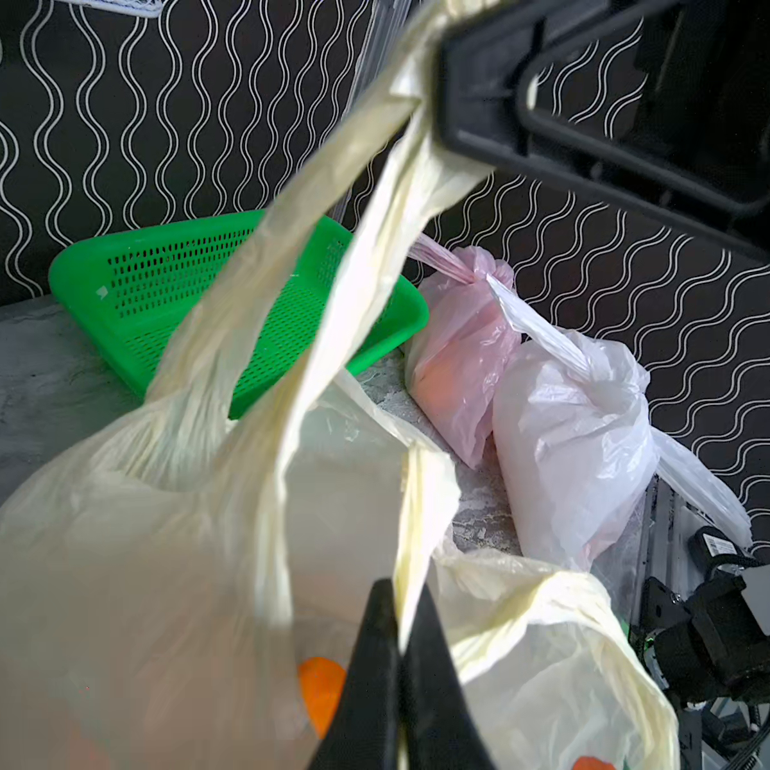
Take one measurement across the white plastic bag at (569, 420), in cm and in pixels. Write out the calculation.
Real size ≈ 16.1 cm
Endpoints: (494, 429), (647, 411)
Size in the image = √((647 - 494)² + (429 - 411)²) = 154 px
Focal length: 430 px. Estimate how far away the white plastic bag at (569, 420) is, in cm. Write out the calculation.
Depth = focal length × real size / size in the image = 430 × 16.1 / 154 = 45.0 cm
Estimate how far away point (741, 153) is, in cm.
8.4
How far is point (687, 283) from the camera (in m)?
0.598
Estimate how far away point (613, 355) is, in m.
0.469
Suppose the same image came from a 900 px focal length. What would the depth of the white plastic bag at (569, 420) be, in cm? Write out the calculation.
Depth = focal length × real size / size in the image = 900 × 16.1 / 154 = 94.1 cm
